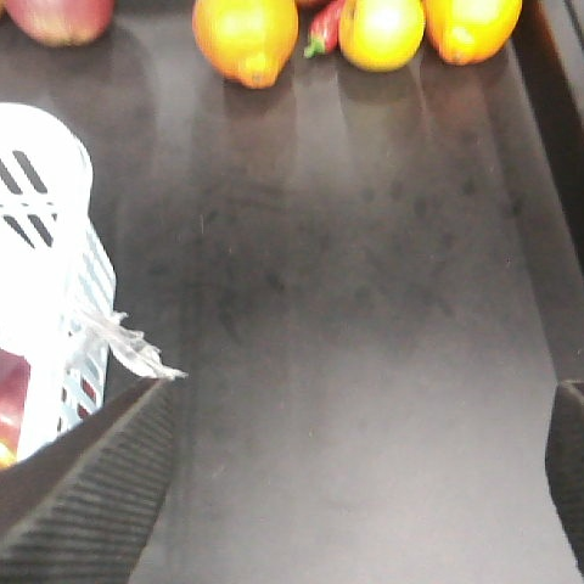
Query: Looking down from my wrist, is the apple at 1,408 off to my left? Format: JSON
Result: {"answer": true}
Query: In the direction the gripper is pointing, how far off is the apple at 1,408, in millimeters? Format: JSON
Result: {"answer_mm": 195}
